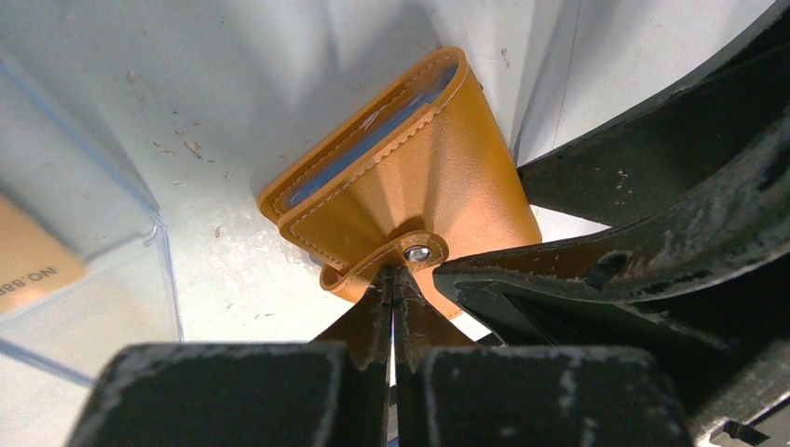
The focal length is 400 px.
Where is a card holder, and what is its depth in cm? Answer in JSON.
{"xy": [404, 183], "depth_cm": 12.5}
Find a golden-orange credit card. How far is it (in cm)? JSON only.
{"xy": [42, 267], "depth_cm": 10.1}
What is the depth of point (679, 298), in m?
0.074
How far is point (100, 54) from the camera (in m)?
0.083
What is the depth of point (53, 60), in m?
0.081
